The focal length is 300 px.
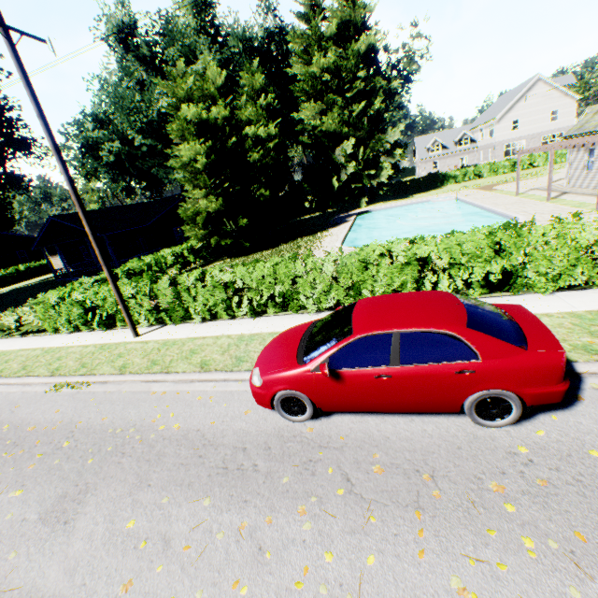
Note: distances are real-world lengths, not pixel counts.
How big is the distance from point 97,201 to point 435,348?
91369mm

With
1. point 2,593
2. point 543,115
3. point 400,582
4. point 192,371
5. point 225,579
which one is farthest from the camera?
point 543,115

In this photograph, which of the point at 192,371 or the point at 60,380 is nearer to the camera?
the point at 192,371

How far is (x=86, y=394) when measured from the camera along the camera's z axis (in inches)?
303

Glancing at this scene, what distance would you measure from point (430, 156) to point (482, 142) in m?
8.84

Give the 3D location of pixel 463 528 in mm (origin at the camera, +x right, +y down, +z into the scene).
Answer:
(1798, 2501, 3260)

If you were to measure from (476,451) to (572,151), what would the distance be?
26782 mm

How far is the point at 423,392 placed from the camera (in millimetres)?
4379

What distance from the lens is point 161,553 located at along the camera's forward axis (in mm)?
3650

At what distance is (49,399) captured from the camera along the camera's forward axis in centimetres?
785

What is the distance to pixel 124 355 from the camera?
9.24 m

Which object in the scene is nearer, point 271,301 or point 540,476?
point 540,476

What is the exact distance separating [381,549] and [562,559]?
1.69 metres

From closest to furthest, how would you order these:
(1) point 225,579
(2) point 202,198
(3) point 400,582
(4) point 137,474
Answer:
1. (3) point 400,582
2. (1) point 225,579
3. (4) point 137,474
4. (2) point 202,198

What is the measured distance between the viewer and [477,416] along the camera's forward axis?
172 inches

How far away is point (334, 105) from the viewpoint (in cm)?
3666

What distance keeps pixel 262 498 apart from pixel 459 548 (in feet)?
7.76

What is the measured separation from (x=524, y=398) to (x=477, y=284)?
184 inches

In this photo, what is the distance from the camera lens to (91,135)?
34.1 meters

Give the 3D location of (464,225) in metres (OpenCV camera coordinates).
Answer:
(15.09, -6.67, 27.20)

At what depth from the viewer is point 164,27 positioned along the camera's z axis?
1211 inches

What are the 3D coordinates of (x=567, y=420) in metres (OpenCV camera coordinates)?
(3.80, 1.73, 4.23)

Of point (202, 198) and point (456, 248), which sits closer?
point (456, 248)
